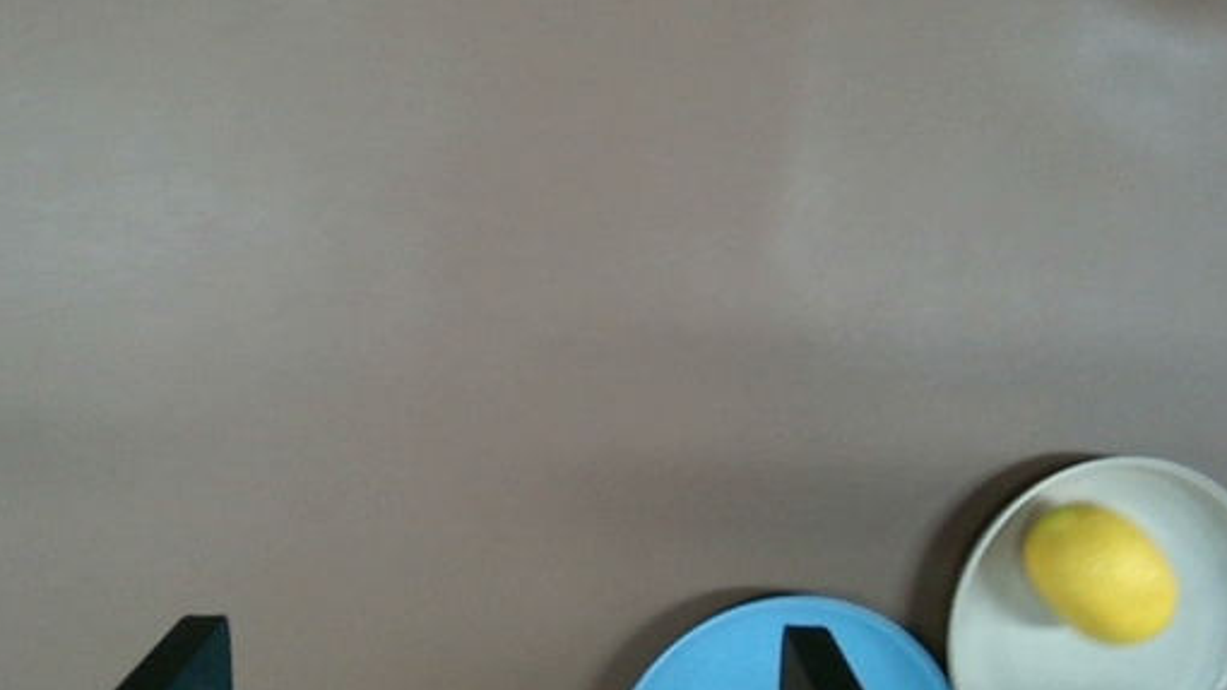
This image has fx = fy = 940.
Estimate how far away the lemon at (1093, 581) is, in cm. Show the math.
Real span ≈ 6.0 cm
Opposite edges: (1059, 616), (1142, 532)
Span in the image = √((1142 − 1059)² + (616 − 532)²) = 118 px
Depth = focal length × real span / span in the image = 940 × 6.0 / 118 = 47.8 cm
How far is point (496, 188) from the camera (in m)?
0.494
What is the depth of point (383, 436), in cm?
49.2
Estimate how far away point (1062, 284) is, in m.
0.532
